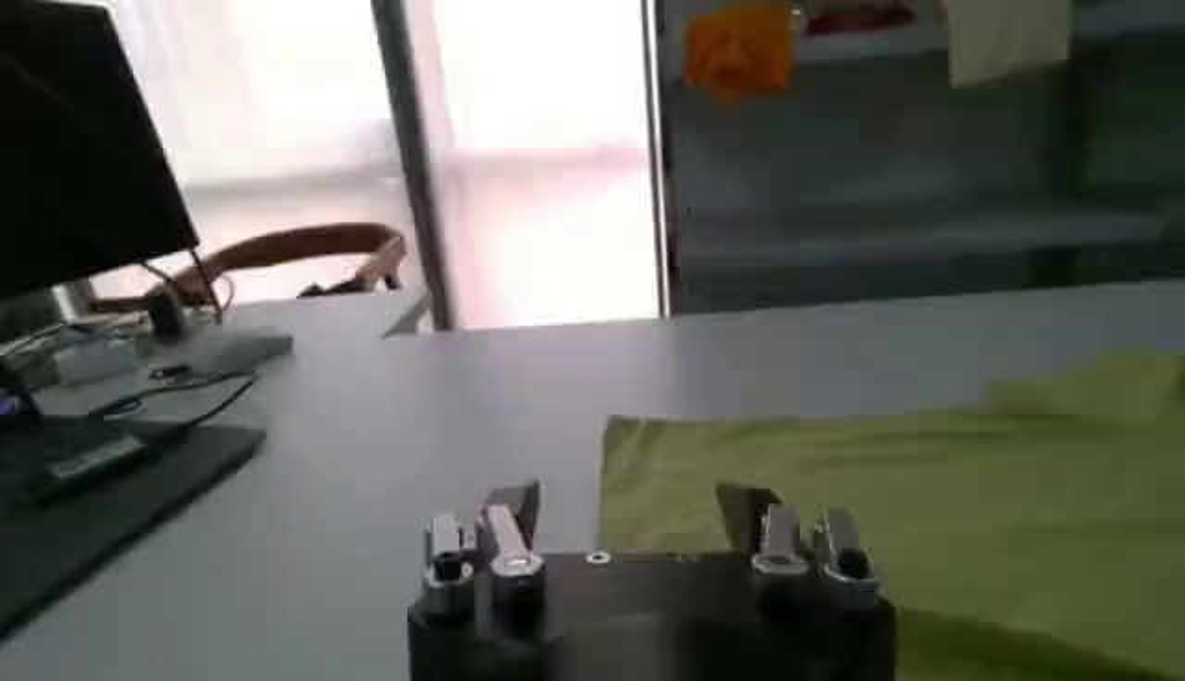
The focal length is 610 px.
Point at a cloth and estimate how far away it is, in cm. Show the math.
Pixel: (1010, 34)
Edges: (950, 43), (1069, 43)
Size in the image = 1069 - 950 = 119 px
Physical size ≈ 19.6 cm
Depth = focal length · physical size / size in the image = 610 · 19.6 / 119 = 100.5 cm
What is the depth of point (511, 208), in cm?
180.2
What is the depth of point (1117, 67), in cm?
130.6
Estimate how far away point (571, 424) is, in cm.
47.3
